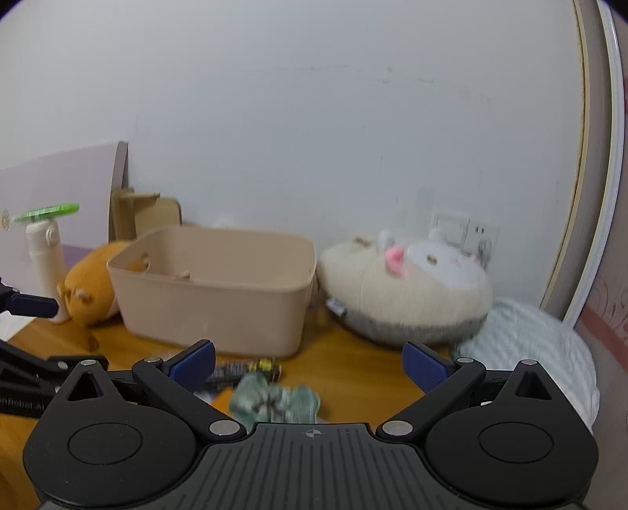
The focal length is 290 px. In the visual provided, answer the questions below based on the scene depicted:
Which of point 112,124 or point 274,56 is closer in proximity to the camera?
point 274,56

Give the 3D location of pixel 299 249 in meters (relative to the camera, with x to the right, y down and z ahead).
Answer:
(-0.026, -0.044, 0.495)

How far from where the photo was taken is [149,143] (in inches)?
23.87

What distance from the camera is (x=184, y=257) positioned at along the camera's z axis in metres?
0.514

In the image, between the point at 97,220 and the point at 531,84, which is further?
the point at 97,220

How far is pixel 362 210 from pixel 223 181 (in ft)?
1.052

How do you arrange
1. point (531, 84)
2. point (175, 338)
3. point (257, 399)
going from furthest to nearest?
point (531, 84)
point (175, 338)
point (257, 399)

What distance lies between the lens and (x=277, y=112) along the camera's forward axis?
1.815ft

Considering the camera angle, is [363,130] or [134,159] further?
[134,159]

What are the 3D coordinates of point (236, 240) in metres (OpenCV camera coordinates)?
(-0.137, -0.061, 0.504)

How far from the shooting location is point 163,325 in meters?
0.353

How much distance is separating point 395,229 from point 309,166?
0.231 metres

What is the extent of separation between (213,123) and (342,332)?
0.527m

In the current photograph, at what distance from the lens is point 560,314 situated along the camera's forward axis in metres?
0.617

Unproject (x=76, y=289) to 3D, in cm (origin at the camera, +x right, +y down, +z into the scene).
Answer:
(-35.8, 2.2, 33.4)

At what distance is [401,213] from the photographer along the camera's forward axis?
1.999 feet

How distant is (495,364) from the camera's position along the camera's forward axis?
1.285 feet

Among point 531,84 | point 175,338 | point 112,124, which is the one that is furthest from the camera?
point 112,124

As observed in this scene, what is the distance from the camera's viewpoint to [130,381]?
7.5 cm

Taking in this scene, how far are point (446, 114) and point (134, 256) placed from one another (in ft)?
2.152

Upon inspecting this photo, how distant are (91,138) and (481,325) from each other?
1.065 m

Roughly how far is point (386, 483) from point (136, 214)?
80.0cm

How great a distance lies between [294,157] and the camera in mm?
590
